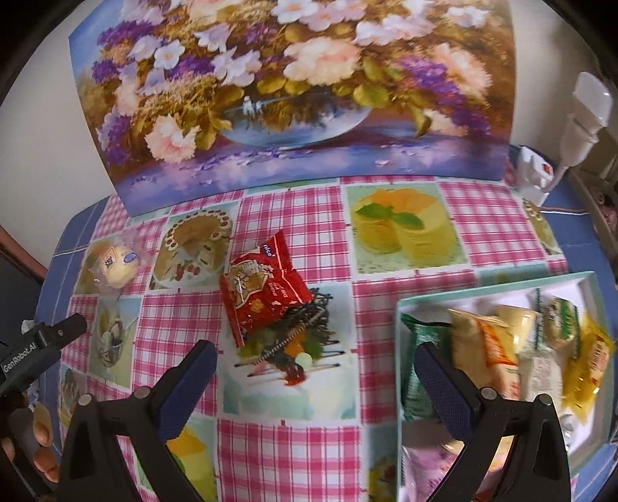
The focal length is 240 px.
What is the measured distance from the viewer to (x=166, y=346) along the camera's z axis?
20.8 cm

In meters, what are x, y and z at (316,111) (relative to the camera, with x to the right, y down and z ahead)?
(0.004, -0.172, 0.213)

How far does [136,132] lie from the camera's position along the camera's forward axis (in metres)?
0.21

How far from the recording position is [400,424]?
0.13m

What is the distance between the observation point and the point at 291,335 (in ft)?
0.65

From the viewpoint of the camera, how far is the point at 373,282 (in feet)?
0.68

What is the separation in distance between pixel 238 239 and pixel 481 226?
0.28m

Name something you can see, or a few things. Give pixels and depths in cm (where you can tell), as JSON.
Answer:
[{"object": "red snack packet", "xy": [263, 288], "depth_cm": 17.5}, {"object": "green packet", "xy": [415, 371]}, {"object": "teal-rimmed white tray", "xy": [504, 288], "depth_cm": 15.9}, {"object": "white lamp", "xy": [583, 112]}, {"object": "large flower painting", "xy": [294, 93], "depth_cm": 19.7}]

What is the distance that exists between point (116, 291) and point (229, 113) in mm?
285

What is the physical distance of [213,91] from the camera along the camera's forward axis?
0.624ft

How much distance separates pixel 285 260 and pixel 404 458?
0.578 ft

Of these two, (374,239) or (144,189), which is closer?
(374,239)

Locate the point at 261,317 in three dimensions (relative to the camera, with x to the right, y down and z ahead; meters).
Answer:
(-0.043, 0.038, 0.191)

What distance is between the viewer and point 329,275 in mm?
218

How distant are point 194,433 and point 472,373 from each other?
23.4 cm

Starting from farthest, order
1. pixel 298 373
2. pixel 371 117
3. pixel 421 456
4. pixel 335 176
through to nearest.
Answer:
pixel 335 176 → pixel 371 117 → pixel 298 373 → pixel 421 456

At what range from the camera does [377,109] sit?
0.20 meters

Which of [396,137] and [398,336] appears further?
[396,137]
